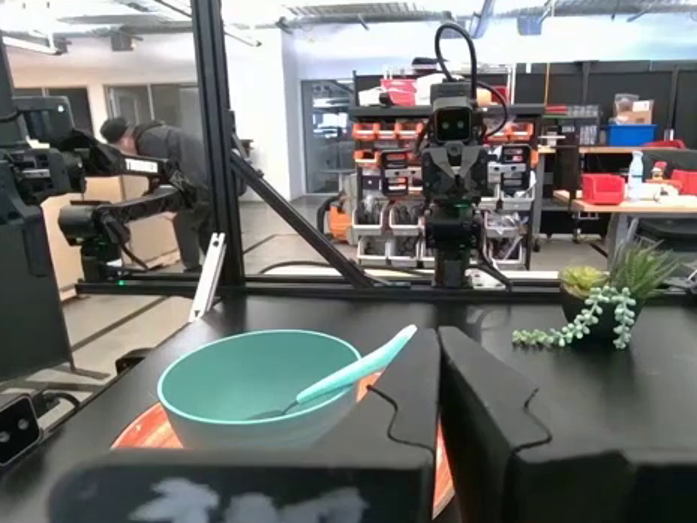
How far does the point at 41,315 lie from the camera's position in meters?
2.460

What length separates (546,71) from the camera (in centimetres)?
386.3

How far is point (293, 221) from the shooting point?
0.777 metres

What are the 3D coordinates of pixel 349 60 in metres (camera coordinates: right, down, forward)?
(0.025, -2.031, 4.847)

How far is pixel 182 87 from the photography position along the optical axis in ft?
15.906

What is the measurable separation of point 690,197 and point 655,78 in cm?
214.6

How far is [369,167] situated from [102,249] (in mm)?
1560

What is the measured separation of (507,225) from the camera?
237.0 cm

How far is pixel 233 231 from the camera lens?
0.791 meters

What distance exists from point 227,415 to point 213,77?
1.762 ft

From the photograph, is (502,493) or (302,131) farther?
(302,131)

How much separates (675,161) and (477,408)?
10.730 ft

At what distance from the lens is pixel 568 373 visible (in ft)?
1.641

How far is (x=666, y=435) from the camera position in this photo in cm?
38.6

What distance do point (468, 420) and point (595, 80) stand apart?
451.3 cm

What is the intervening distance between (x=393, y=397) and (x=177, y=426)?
29.5cm

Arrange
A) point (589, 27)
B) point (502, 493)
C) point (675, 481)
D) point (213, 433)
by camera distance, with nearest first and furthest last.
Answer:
point (675, 481), point (502, 493), point (213, 433), point (589, 27)

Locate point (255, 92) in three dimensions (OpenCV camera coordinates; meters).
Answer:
(-0.919, -1.698, 4.883)

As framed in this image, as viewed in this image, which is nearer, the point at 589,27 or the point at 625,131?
the point at 625,131

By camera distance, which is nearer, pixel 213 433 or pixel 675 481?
pixel 675 481

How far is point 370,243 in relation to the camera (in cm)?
238.9

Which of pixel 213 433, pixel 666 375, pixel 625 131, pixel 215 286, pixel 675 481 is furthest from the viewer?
pixel 625 131

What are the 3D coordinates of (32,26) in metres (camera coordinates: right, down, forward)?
(-2.837, -2.122, 4.529)
